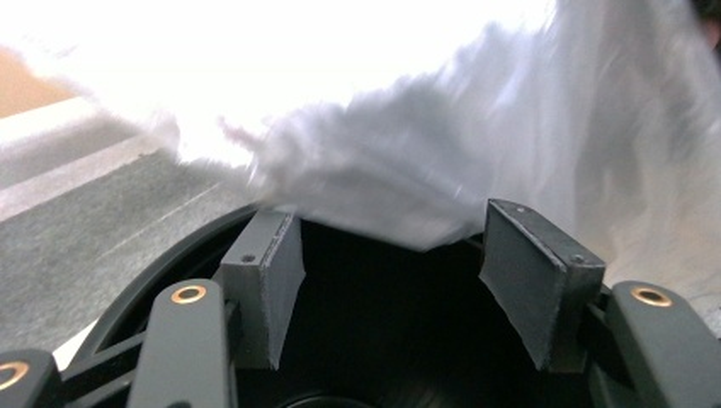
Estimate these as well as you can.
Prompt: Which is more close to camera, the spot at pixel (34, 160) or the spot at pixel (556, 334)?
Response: the spot at pixel (556, 334)

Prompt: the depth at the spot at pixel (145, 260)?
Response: approximately 4.1 feet

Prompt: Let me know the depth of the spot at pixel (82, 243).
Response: approximately 4.1 feet

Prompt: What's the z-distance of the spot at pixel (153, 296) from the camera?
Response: approximately 0.6 feet

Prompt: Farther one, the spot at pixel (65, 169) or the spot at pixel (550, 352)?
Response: the spot at pixel (65, 169)

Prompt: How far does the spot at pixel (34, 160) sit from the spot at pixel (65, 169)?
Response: approximately 0.5 feet

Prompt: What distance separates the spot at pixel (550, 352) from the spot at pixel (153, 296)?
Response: approximately 0.5 feet

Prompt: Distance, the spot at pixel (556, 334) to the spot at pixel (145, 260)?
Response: approximately 4.6 feet

